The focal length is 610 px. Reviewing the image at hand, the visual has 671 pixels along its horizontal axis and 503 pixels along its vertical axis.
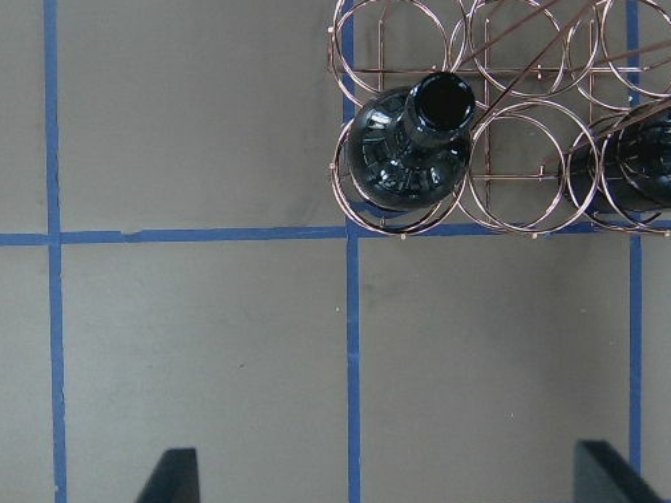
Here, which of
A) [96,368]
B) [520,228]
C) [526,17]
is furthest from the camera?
[96,368]

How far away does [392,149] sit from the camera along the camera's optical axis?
1.067 ft

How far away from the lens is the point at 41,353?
1.679 ft

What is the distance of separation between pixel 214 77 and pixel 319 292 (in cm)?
19.7

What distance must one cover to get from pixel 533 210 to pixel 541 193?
1.6 centimetres

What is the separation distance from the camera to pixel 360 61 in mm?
500

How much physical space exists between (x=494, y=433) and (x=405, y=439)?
0.247 ft

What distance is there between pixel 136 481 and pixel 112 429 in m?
0.048

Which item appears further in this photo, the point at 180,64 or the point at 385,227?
the point at 180,64

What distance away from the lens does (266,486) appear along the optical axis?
1.713 feet

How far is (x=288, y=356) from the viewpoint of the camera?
515 millimetres

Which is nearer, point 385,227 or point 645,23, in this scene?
point 385,227

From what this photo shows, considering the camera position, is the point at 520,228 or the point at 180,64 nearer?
the point at 520,228

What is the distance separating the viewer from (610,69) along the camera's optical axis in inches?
19.76

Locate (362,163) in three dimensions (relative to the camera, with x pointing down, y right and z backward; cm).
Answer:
(-4.9, 1.5, -34.4)

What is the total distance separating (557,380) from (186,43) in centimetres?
41.6

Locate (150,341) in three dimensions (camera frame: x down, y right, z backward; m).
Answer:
(0.075, -0.153, -0.512)

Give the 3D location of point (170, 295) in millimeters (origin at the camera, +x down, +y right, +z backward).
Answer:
(36, -136, -510)

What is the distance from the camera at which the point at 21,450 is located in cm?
51.7

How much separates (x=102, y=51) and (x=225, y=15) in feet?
0.340

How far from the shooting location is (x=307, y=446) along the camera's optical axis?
520 millimetres

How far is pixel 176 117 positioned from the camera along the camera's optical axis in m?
0.500

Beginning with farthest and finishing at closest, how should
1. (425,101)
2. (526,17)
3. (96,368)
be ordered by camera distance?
(96,368) > (526,17) > (425,101)
